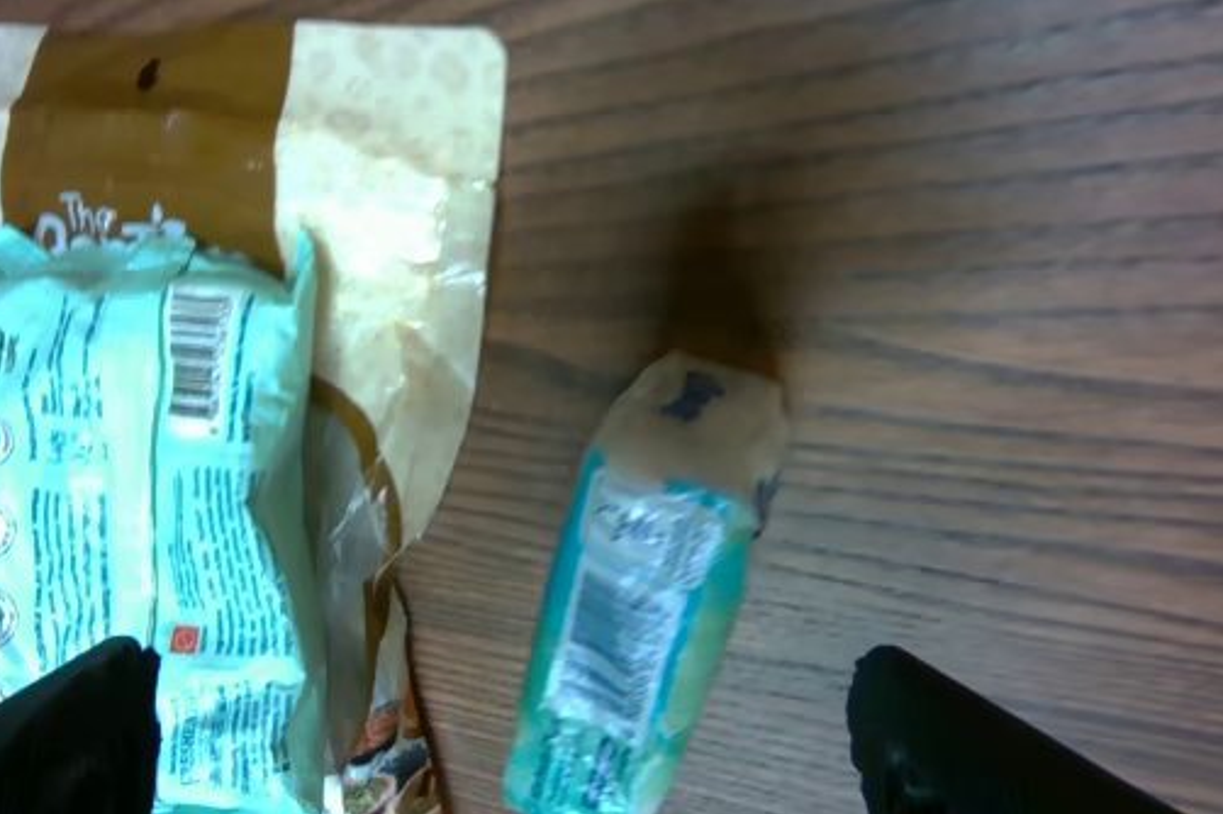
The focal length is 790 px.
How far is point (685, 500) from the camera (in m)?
0.104
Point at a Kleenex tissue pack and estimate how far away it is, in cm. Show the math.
Location: (641, 598)
Endpoints: (551, 572), (734, 626)
Span in the image = √((734 - 551)² + (626 - 572)²) = 191 px
Actual span ≈ 2.7 cm
Depth = focal length × actual span / span in the image = 790 × 2.7 / 191 = 11.2 cm
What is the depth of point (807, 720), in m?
0.169
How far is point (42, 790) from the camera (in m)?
0.073
